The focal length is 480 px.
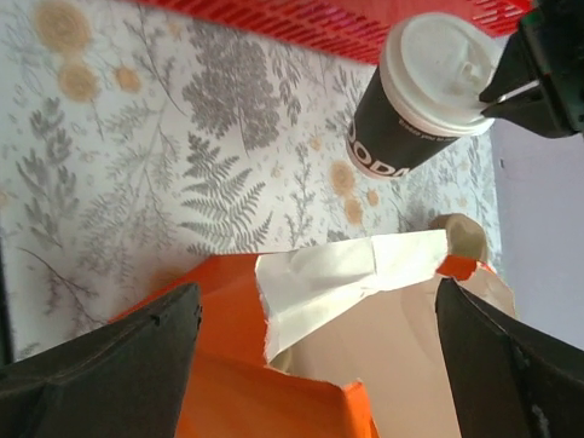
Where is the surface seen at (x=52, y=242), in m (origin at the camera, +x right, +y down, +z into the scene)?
(-0.171, 0.017, 0.348)

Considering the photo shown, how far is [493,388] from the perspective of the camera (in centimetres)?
9.8

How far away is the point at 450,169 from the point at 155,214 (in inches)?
17.94

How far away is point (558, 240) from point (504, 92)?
1.878 feet

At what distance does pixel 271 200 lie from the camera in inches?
18.70

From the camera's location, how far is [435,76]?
29.1cm

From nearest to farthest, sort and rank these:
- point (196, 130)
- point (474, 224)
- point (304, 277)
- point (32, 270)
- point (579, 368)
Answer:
point (579, 368), point (304, 277), point (32, 270), point (196, 130), point (474, 224)

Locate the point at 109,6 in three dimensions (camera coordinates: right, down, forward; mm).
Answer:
(-145, -168, 388)

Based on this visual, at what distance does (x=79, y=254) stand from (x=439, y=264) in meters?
0.264

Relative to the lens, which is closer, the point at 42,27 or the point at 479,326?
the point at 479,326

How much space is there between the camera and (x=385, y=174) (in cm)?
37.3

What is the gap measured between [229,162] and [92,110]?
124 mm

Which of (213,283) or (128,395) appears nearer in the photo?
(128,395)

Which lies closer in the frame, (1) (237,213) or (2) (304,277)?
(2) (304,277)

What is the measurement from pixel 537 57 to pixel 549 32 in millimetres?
11

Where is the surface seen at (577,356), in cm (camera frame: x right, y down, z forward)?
(5.3, 2.6, 8.4)

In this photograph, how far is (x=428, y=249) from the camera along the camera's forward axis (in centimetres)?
22.5

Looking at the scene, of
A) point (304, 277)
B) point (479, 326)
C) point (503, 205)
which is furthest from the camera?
point (503, 205)

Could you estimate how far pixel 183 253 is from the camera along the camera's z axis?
0.411 m

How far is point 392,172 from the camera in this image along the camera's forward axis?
1.199 ft

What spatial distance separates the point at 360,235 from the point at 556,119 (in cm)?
34.8

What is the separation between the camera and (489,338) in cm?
10.1

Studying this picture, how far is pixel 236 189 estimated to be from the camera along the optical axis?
1.476 feet
